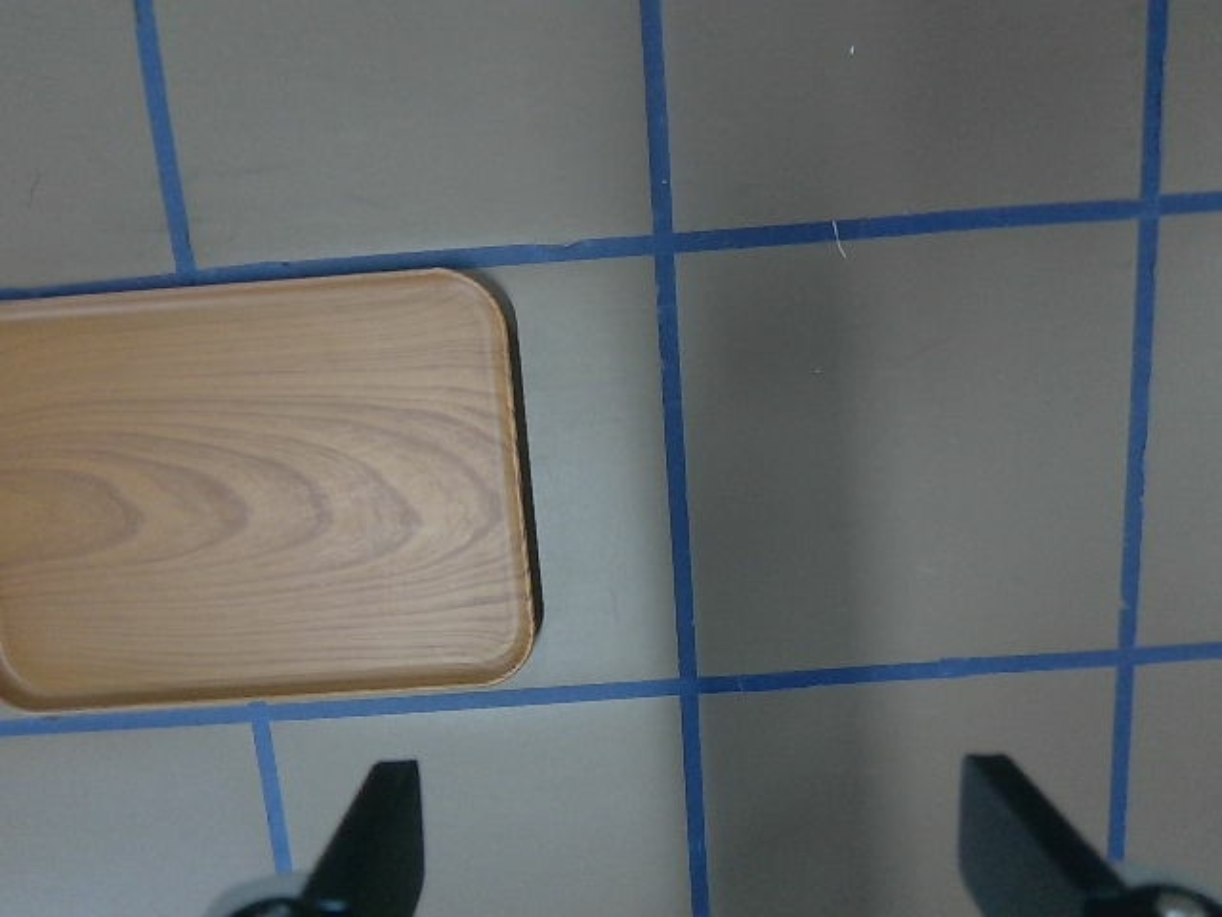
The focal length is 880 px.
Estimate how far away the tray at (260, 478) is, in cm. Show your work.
Real size ≈ 22.4 cm
Edges: (246, 285), (270, 693)
Size in the image = √((270 - 246)² + (693 - 285)²) = 409 px
Distance = focal length · real size / size in the image = 880 · 22.4 / 409 = 48.2 cm
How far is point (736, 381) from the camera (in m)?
0.458
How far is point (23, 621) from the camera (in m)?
0.486
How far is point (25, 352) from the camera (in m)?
0.456
